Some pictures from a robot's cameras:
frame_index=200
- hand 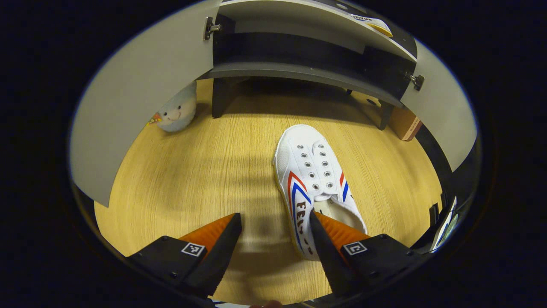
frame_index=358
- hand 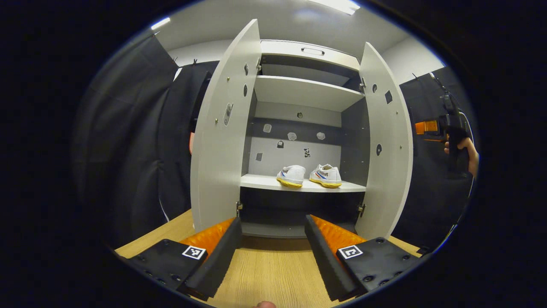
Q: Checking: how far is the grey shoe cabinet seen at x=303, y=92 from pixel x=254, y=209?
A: approximately 719 mm
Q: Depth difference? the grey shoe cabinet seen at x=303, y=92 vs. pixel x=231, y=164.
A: approximately 223 mm
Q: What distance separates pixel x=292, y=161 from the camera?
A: approximately 720 mm
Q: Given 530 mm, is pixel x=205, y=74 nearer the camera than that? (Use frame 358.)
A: no
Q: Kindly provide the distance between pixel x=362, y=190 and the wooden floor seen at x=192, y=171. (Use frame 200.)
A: approximately 298 mm
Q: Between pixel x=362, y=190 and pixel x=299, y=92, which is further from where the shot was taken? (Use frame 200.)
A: pixel x=299, y=92
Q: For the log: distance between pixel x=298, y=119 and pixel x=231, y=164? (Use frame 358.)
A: approximately 517 mm
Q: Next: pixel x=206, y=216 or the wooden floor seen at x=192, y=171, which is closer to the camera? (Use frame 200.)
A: pixel x=206, y=216
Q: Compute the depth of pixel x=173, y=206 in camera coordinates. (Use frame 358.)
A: approximately 792 mm
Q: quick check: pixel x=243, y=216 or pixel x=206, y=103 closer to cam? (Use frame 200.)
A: pixel x=243, y=216
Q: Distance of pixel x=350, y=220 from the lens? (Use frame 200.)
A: approximately 142 mm
